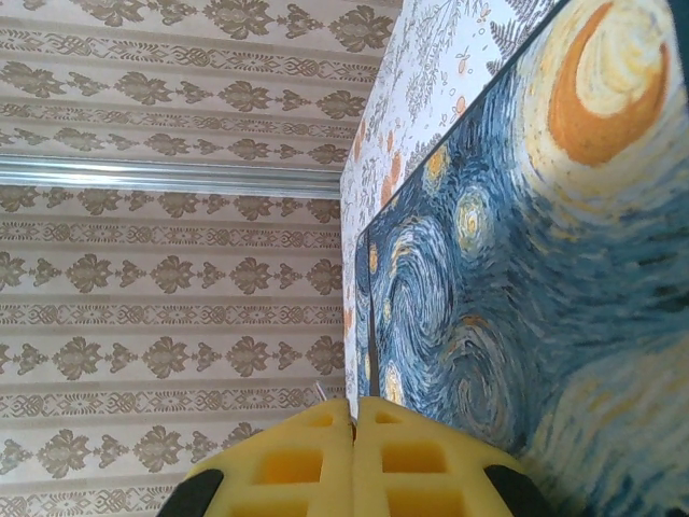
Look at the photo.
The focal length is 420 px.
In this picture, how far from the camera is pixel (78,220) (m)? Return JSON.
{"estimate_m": 0.730}
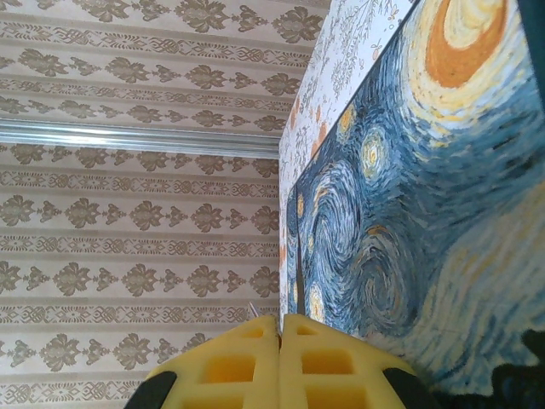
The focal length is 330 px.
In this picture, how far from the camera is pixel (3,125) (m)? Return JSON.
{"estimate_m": 0.719}
